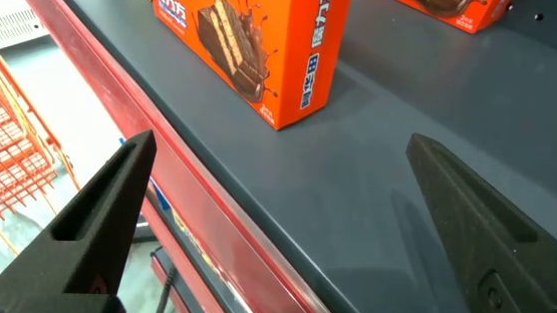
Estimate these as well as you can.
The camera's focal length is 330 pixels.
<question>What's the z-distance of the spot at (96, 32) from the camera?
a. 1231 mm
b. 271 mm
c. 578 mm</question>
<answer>b</answer>
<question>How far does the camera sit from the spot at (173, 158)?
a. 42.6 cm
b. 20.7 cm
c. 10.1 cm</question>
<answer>b</answer>
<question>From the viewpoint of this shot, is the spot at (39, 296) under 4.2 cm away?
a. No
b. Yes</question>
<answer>a</answer>
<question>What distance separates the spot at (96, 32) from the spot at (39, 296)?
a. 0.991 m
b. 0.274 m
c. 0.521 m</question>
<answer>b</answer>
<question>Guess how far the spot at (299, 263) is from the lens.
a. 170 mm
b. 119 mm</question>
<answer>a</answer>
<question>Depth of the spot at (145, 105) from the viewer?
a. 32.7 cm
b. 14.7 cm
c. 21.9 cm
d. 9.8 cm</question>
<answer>c</answer>
